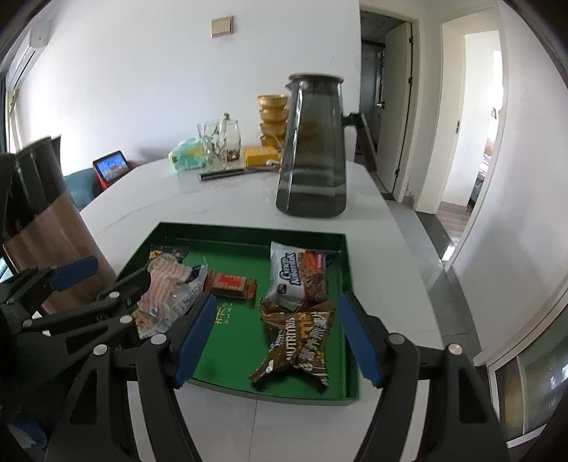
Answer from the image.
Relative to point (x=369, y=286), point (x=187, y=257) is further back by 40 mm.
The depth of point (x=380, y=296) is 246 mm.
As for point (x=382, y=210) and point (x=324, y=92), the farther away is point (x=382, y=210).
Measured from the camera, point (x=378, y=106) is 2426 mm away.
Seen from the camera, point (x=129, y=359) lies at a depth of 61 mm.
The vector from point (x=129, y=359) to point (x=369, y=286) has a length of 265 mm.
